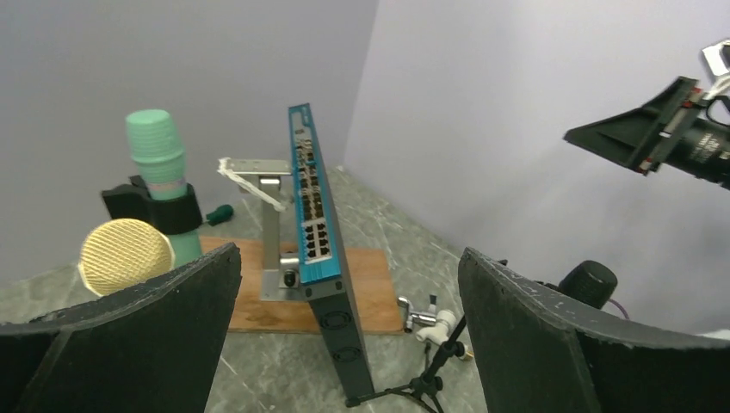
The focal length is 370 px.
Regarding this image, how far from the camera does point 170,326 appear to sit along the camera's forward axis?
0.312 ft

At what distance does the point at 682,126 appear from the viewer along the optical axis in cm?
39.0

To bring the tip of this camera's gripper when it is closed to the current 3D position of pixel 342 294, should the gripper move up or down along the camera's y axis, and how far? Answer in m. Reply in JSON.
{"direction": "down", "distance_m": 0.077}

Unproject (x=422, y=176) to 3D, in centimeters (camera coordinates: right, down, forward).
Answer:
(15.6, -8.6, 99.9)

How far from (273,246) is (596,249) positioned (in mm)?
662

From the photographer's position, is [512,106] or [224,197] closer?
[512,106]

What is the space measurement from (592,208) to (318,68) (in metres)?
0.68

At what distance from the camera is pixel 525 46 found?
0.73 meters

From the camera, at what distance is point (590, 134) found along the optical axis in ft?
1.41

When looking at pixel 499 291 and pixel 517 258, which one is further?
pixel 517 258

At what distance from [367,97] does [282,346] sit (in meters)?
0.69

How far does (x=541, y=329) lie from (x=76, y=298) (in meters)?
0.75

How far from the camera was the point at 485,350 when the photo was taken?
11.5cm

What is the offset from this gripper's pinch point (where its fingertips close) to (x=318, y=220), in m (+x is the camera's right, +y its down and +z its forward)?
(-0.051, -0.003, 0.311)

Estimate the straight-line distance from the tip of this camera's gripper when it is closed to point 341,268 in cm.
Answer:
25.3

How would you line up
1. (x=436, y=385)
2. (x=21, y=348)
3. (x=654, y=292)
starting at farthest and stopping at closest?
(x=654, y=292)
(x=436, y=385)
(x=21, y=348)

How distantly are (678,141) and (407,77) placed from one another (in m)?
0.63

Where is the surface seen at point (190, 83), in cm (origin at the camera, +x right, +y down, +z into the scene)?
(-31.7, -22.9, 67.5)

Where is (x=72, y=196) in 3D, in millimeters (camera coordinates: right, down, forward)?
(-492, -21, 620)

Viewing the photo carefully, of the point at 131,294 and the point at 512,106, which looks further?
the point at 512,106

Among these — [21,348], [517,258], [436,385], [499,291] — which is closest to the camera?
[21,348]

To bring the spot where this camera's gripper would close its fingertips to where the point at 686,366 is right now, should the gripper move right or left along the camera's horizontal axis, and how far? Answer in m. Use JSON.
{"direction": "right", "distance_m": 0.047}

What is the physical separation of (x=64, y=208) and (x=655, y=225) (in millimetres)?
1059

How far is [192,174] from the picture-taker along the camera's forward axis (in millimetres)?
778

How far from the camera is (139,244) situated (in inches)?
8.33

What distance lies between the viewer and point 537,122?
0.77 metres

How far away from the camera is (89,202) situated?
646 millimetres
